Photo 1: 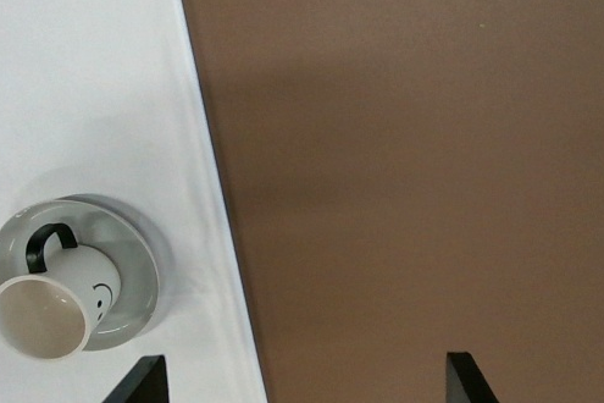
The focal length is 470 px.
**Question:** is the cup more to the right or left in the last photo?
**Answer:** Left.

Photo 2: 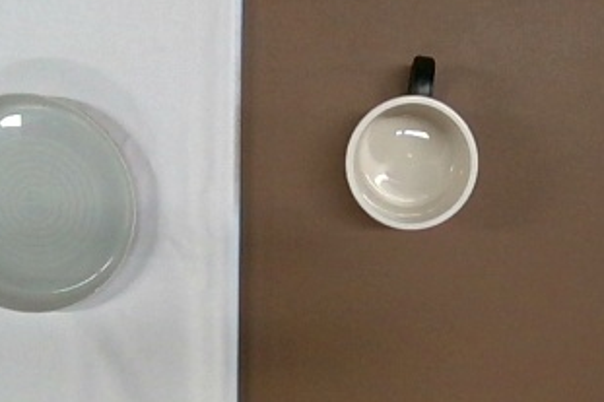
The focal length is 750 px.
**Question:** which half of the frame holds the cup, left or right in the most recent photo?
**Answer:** Right.

